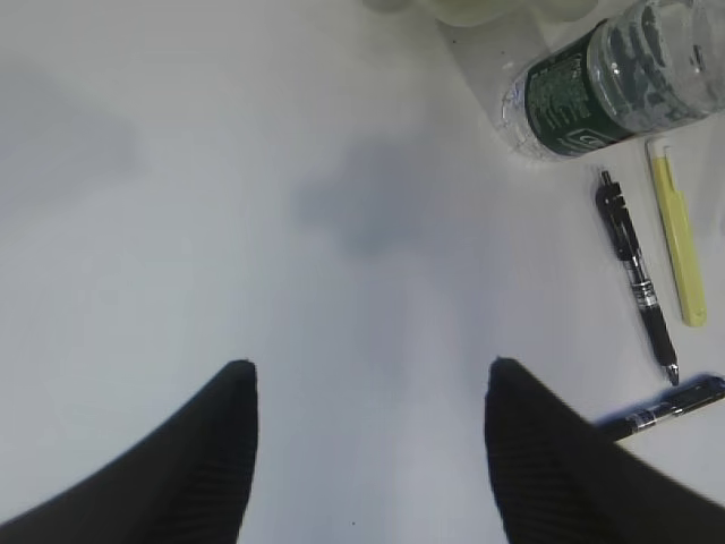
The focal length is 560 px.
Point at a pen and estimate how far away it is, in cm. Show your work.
Pixel: (610, 201)
Opposite edges: (600, 172), (670, 382)
Size in pixels = sqrt((670 - 600)^2 + (382 - 172)^2) = 221 px
Physical size: about 14.3 cm
Distance = focal length * physical size / size in pixels = 560 * 14.3 / 221 = 36.2 cm
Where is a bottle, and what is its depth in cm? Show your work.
Pixel: (646, 73)
Opposite edges: (599, 25), (632, 135)
Size in pixels = sqrt((632 - 599)^2 + (135 - 25)^2) = 115 px
Physical size: about 5.2 cm
Distance = focal length * physical size / size in pixels = 560 * 5.2 / 115 = 25.3 cm
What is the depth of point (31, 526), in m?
0.06
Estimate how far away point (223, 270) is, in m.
0.28
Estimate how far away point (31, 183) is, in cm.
26.0
